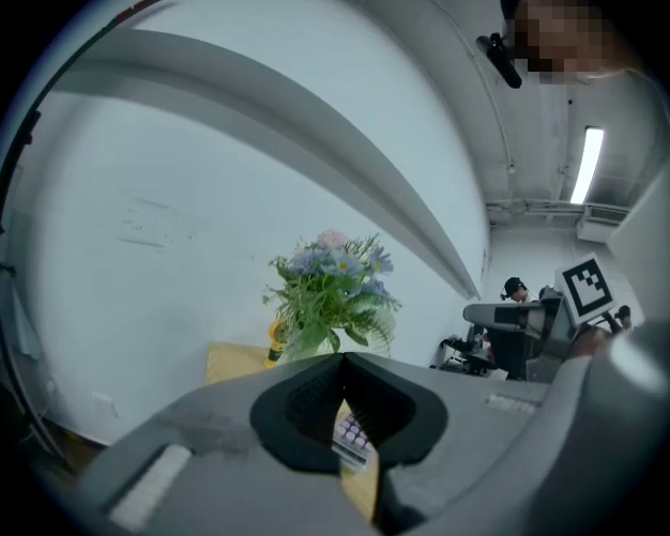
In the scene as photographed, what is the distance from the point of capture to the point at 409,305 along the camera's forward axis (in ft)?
3.11

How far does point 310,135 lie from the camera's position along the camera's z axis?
1.533 ft

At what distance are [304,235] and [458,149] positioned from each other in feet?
5.45

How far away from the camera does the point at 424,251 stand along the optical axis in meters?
1.00

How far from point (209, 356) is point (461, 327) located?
2988 mm

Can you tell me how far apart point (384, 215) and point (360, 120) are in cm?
42.9

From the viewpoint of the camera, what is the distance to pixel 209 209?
1.147 feet

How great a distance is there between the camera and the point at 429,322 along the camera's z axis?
3.911 ft

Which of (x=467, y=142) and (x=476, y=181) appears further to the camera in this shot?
(x=476, y=181)

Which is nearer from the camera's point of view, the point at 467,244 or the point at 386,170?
the point at 386,170

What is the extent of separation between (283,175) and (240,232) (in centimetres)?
21.9

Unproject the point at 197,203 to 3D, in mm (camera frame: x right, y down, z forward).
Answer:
(-357, -167, 330)

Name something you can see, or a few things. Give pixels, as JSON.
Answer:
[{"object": "flowers", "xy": [331, 288]}, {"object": "calculator", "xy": [353, 438]}]

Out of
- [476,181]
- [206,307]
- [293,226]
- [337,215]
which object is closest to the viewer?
[206,307]

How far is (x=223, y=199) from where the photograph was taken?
36.6 cm

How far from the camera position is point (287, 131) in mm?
432

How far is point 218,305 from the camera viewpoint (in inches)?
15.13

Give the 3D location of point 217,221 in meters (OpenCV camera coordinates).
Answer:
(-0.311, -0.122, 0.367)
